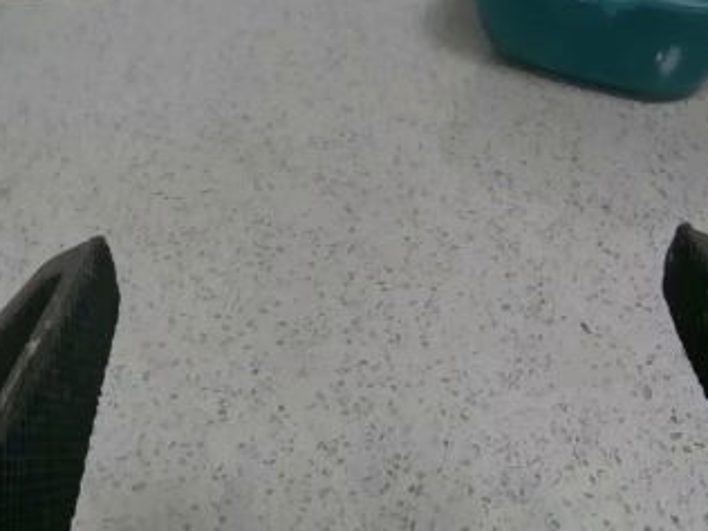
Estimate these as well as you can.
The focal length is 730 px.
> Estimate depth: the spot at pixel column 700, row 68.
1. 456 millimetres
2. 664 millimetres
1.
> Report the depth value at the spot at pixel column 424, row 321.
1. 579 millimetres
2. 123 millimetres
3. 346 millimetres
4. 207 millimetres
3.
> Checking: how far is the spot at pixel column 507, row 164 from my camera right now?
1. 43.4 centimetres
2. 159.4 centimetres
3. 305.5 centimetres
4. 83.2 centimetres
1.
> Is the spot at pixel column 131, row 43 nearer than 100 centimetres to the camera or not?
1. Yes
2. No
1.
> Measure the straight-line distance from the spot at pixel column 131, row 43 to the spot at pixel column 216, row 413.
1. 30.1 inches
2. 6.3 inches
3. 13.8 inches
3.
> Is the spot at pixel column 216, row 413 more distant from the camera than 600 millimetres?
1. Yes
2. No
2.
